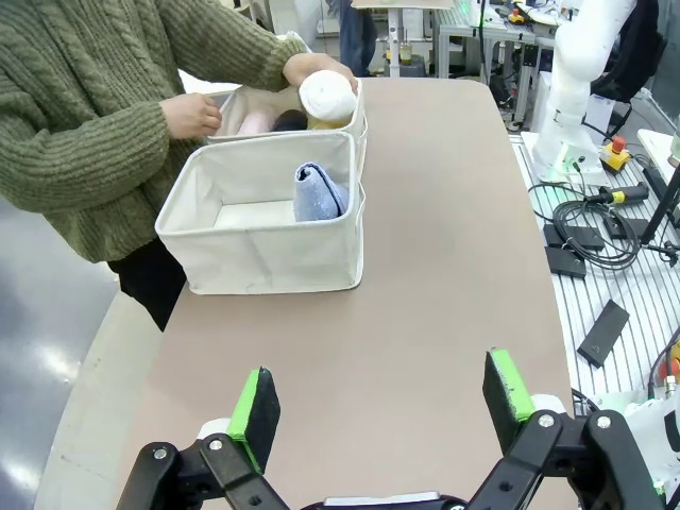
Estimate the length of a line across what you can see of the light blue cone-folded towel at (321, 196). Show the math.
Actual size ~ 6.9 cm
Endpoints: (321, 167), (321, 220)
Size in the image = 220 - 167 = 53 px
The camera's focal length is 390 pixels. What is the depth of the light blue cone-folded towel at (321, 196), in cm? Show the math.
Distance = focal length * actual size / size in the image = 390 * 6.9 / 53 = 50.8 cm
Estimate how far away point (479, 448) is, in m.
0.407
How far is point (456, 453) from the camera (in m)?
0.408
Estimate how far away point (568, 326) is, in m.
0.647
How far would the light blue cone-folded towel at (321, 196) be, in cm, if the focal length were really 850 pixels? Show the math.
Distance = focal length * actual size / size in the image = 850 * 6.9 / 53 = 110.7 cm
